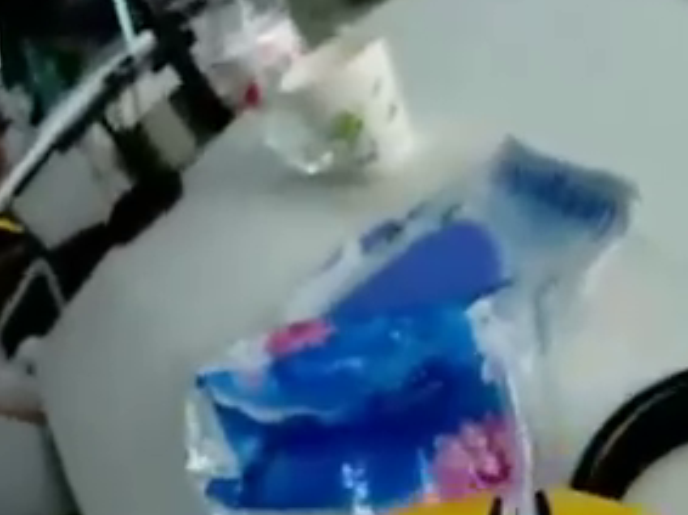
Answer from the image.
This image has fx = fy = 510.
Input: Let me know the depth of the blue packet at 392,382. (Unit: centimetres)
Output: 16.9 cm
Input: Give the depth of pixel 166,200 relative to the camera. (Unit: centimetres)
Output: 50.1 cm
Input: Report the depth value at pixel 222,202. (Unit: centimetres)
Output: 44.0 cm
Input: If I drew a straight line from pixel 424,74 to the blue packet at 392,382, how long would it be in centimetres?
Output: 32.2 cm
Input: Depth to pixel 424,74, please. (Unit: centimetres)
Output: 41.9 cm
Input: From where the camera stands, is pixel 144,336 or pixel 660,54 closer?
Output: Pixel 660,54
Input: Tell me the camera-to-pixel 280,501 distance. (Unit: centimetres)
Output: 16.7 cm
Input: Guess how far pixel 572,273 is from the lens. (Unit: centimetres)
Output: 18.5 cm
